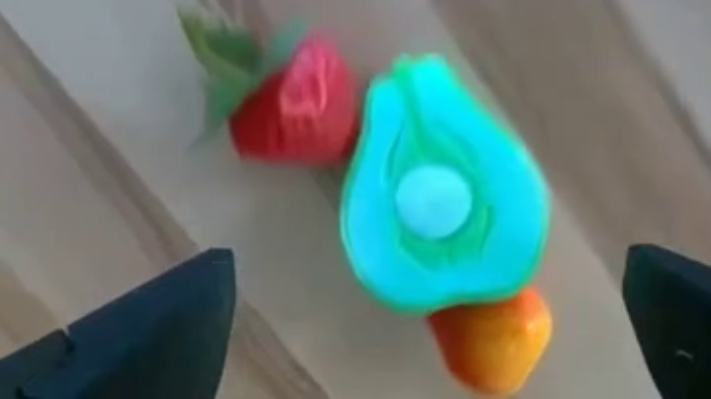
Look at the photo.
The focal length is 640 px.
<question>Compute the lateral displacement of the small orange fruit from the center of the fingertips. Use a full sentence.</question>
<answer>The arm's lateral step to align the jaws with the small orange fruit is 1.5 cm right.</answer>
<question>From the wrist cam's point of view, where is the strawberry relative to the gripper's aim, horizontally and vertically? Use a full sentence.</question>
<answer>To center the strawberry on the tool axis, the gripper moves 3.0 cm left and 1.9 cm up.</answer>
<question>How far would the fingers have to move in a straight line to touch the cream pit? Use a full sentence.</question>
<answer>The gap between the jaw tips and the cream pit is about 3.6 cm.</answer>
